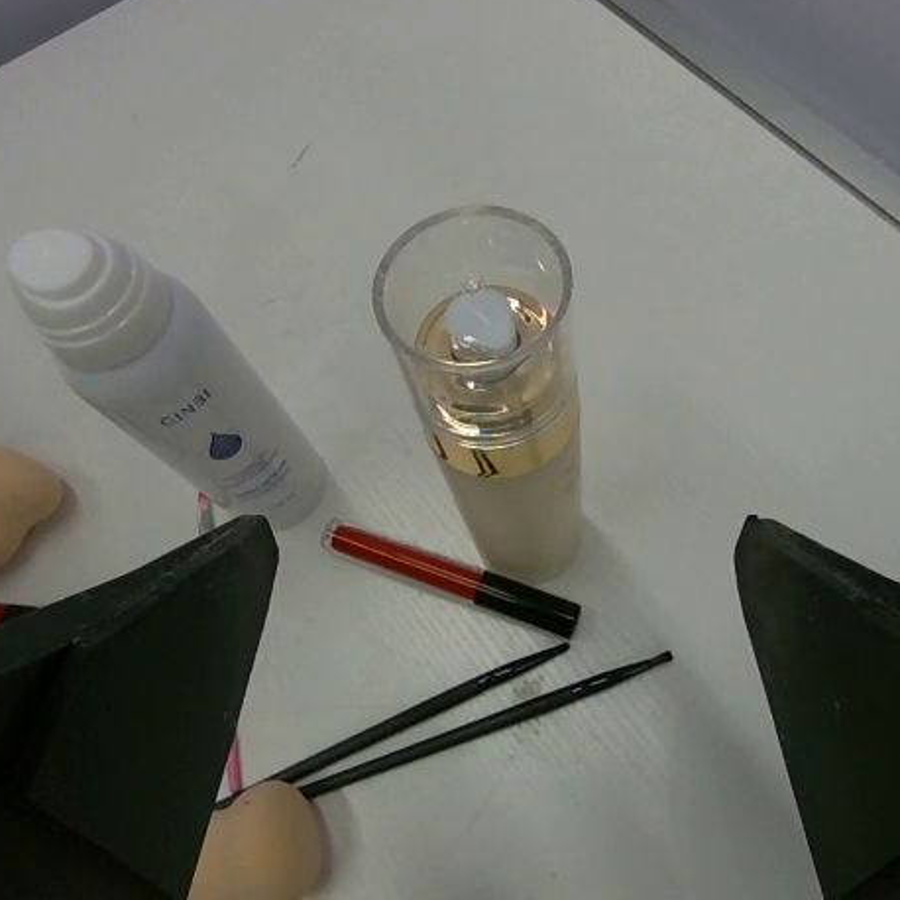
Suppose someone insists the white bottle at <134, 338> is not closer to the camera than the red lip tube at <413, 564>. Are they right or wrong? Answer: Wrong.
Swinging the camera to the left, is the white bottle at <134, 338> lost from view later or earlier than the middle of the current shot? Answer: Later.
Starting at the white bottle at <134, 338> in the picture, which direction, left or right, leads horizontally to the red lip tube at <413, 564>? Answer: Right.
